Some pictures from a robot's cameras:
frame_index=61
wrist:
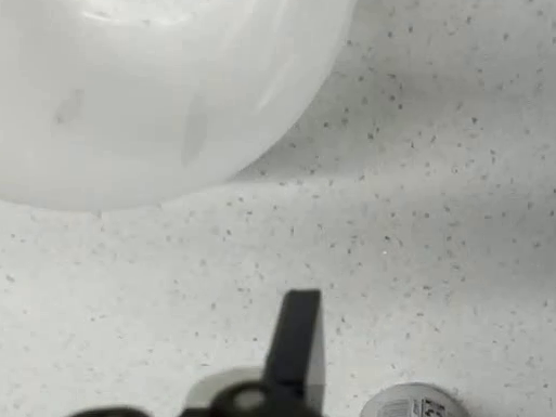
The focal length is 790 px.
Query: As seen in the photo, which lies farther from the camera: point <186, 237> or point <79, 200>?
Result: Point <186, 237> sits farther back.
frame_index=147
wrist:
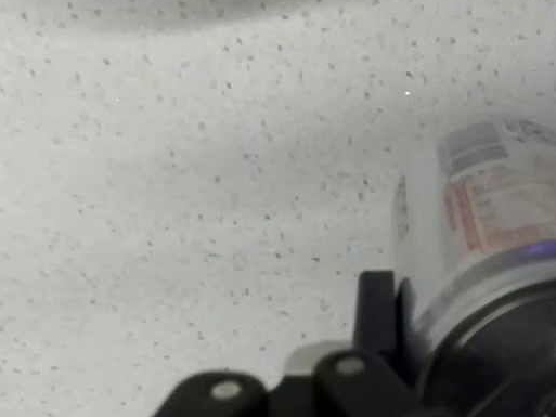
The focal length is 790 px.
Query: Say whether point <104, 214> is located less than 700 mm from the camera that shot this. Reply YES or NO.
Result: YES
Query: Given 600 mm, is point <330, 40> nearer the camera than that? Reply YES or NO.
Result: YES
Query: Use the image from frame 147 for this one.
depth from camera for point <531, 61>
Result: Looks like 312 mm.
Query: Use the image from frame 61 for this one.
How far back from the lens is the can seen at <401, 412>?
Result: Roughly 371 mm.
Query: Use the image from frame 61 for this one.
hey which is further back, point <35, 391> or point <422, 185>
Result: Farther: point <35, 391>
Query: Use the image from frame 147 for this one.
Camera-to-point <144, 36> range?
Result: 328 mm from the camera.
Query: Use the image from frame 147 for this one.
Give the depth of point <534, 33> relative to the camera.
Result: It's roughly 307 mm from the lens.
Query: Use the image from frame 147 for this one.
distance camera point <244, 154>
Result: Roughly 343 mm.
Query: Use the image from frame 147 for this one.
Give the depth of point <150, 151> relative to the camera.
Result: 348 mm.
